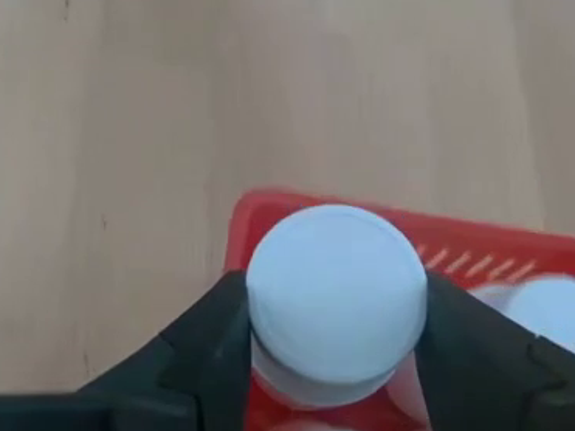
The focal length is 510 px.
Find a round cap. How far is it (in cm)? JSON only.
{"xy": [333, 272], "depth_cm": 9.6}
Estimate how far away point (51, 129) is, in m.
0.179
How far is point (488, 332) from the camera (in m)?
0.078
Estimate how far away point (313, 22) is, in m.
0.215
